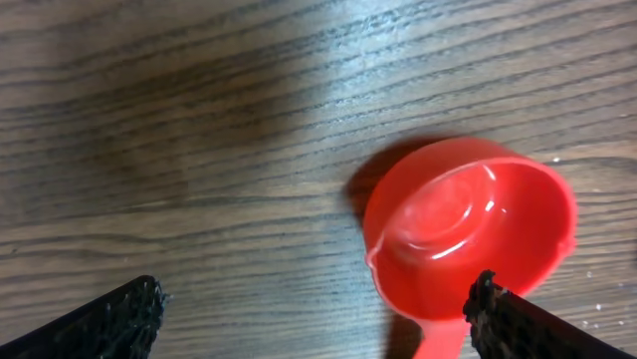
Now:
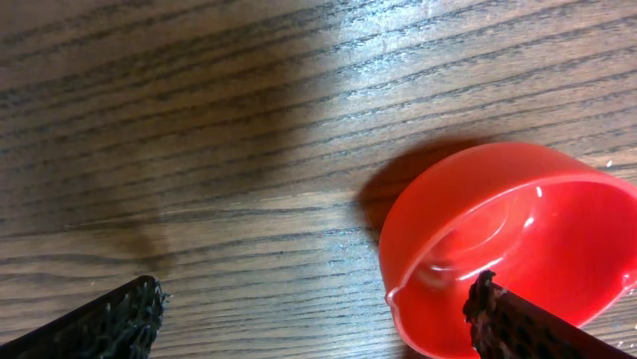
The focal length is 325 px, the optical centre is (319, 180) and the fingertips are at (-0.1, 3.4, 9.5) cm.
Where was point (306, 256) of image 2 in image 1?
[304, 237]
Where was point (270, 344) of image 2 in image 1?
[273, 318]
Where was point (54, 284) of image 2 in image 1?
[94, 260]
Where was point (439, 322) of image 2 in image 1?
[415, 291]
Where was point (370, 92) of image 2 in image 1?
[354, 100]
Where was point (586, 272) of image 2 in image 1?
[534, 248]
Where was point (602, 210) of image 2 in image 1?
[537, 192]
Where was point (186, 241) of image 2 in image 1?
[204, 224]
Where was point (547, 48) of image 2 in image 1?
[495, 65]
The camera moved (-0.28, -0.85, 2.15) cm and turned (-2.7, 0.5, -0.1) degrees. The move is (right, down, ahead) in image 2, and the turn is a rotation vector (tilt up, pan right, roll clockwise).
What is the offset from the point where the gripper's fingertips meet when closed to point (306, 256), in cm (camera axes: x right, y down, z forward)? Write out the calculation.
In image 1: (304, 237)
Lens distortion: small
With the camera's turn undone = (304, 237) rotated by (2.7, -0.5, 0.1) degrees = (301, 221)
Disparity in y = 221 - 256 = -35 px
Pixels from centre = 221 - 180 = 41 px
Depth = (focal length · move down - pixels from centre · move ahead) / disparity = (325 · (-0.85) - 41 · 2.15) / (-35) = (-276.25 - 88.15) / (-35) = -364.4 / (-35) = 10.4 cm
Right of the camera = (x - centre x) · depth / focal length = (306 - 319) · 10.4 / 325 = -0.4 cm
Down from the camera = (y - centre y) · depth / focal length = (256 - 180) · 10.4 / 325 = 2.4 cm
Offset = (right, down, depth) - fingertips = (-0.4, 2.4, 10.4) - (-0.1, 3.4, 9.5) = (-0.3, -1.0, 0.9) cm
Between the fingers? maybe
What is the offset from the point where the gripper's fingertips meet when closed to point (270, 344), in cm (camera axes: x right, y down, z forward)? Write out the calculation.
In image 1: (273, 318)
Lens distortion: small
With the camera's turn undone = (273, 318) rotated by (2.7, -0.5, 0.1) degrees = (271, 300)
Disparity in y = 300 - 344 = -44 px
Pixels from centre = 300 - 180 = 120 px
Depth = (focal length · move down - pixels from centre · move ahead) / disparity = (325 · (-0.85) - 120 · 2.15) / (-44) = (-276.25 - 258) / (-44) = -534.25 / (-44) = 12.1 cm
Right of the camera = (x - centre x) · depth / focal length = (270 - 319) · 12.1 / 325 = -1.8 cm
Down from the camera = (y - centre y) · depth / focal length = (344 - 180) · 12.1 / 325 = 6.1 cm
Offset = (right, down, depth) - fingertips = (-1.8, 6.1, 12.1) - (-0.1, 3.4, 9.5) = (-1.7, 2.7, 2.6) cm
Between the fingers? no
